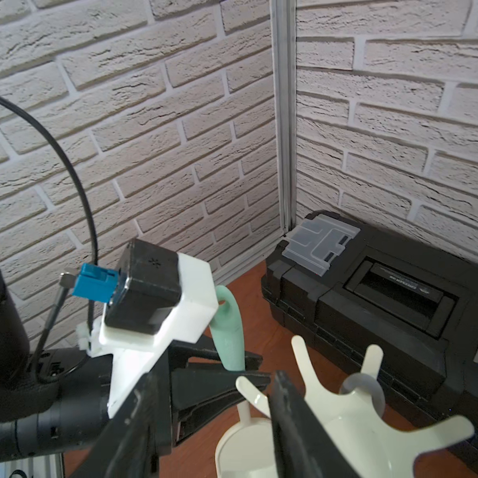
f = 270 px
Input: By how much should the gripper move forward to bring its tips level with the black toolbox @ (426, 310)? Answer in a sentence.
Output: I'd say 22.8 centimeters.
Input: Before grasping the black toolbox @ (426, 310), should you move the gripper right?
Output: yes
